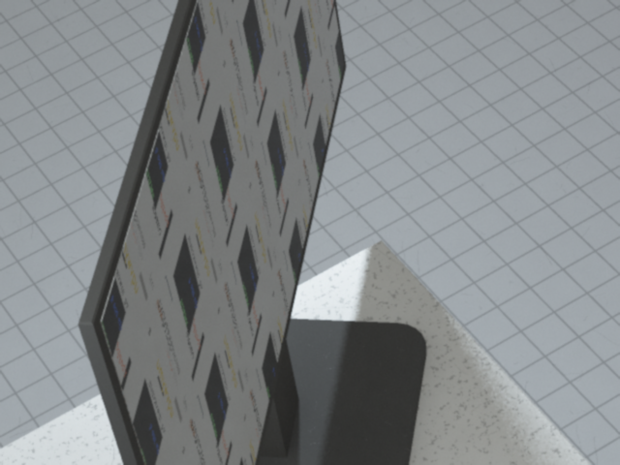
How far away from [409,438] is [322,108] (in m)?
0.26

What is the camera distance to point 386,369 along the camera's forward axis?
1587 millimetres

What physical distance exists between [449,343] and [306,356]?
0.365ft

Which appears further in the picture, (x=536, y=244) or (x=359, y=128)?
(x=359, y=128)

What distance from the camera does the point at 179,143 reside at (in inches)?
46.53

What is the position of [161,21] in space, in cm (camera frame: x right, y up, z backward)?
(-21.5, 30.5, -299.4)

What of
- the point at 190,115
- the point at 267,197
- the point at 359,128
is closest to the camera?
the point at 190,115

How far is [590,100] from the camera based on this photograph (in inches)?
109.04

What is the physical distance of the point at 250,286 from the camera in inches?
53.71

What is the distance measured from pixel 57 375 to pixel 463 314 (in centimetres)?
50.7

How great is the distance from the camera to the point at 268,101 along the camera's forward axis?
4.591ft

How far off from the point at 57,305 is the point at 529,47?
29.42 inches

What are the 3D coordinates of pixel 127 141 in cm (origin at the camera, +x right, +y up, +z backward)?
(-25.0, 12.4, -283.0)

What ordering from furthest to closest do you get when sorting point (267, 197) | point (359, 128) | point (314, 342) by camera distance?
point (359, 128)
point (314, 342)
point (267, 197)

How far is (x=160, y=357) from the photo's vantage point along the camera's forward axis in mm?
1157

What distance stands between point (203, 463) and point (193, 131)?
20.6 cm

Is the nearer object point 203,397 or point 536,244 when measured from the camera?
point 203,397

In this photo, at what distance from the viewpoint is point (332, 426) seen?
1556 mm

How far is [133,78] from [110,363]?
73.91 inches

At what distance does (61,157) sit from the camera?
2.83 meters

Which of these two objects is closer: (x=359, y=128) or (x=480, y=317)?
(x=480, y=317)

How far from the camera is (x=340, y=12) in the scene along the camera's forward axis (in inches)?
116.46

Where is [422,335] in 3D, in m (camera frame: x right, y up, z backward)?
(0.088, -0.080, -1.607)
